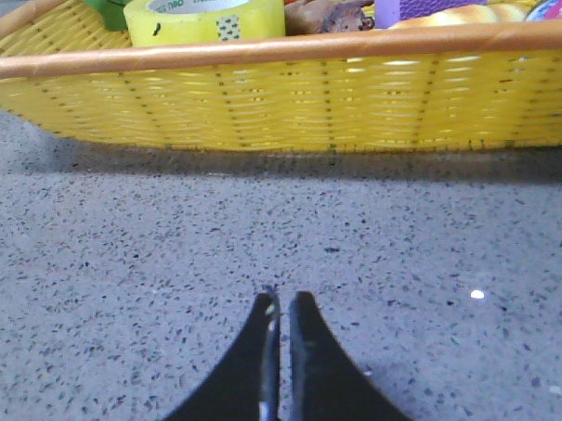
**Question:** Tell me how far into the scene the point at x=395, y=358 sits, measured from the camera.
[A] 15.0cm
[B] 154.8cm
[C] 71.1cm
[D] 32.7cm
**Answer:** A

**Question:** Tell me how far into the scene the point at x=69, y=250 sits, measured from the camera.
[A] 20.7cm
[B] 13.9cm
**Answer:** A

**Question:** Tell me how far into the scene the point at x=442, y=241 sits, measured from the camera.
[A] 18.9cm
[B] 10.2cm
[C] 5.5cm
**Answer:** A

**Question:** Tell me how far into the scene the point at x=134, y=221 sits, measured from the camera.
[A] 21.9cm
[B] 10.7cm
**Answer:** A

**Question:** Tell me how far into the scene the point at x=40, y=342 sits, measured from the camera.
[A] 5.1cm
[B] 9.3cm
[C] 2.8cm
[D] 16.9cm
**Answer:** D

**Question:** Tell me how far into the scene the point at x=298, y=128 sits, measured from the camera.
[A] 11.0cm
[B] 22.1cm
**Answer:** B

